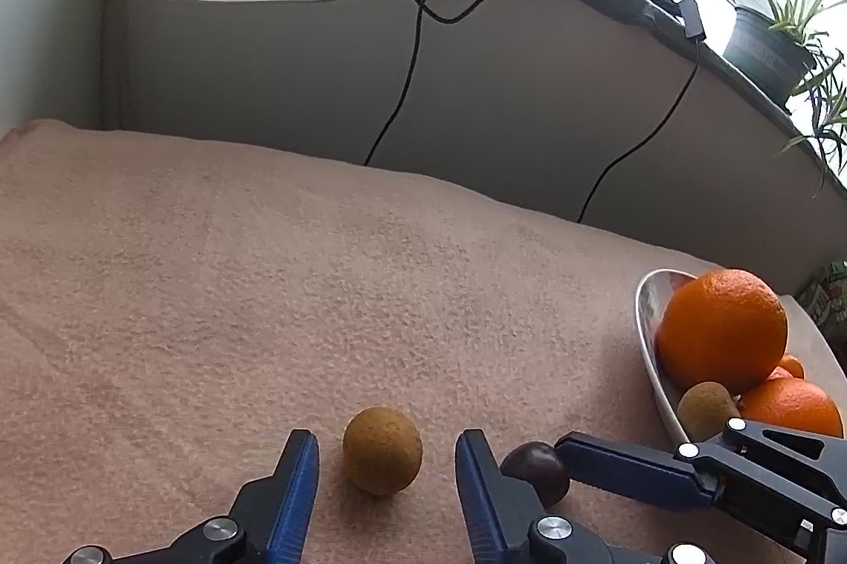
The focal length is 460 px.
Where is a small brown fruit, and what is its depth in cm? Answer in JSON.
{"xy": [382, 449], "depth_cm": 12.7}
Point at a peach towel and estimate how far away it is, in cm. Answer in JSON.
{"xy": [137, 292], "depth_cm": 15.7}
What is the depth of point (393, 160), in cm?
40.4
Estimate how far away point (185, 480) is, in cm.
11.9
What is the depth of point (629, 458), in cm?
12.9
